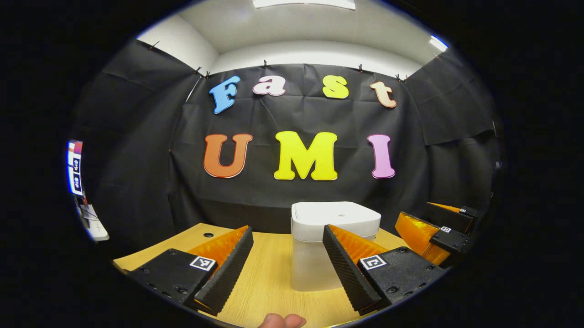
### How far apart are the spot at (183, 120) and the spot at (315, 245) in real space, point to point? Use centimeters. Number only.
102.6

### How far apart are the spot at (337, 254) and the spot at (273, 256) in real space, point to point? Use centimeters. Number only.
47.9

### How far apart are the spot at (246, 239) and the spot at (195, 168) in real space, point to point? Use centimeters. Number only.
77.5

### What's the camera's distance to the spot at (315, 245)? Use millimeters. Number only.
222

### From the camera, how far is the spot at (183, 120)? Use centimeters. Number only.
72.0

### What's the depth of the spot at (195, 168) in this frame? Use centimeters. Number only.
70.8

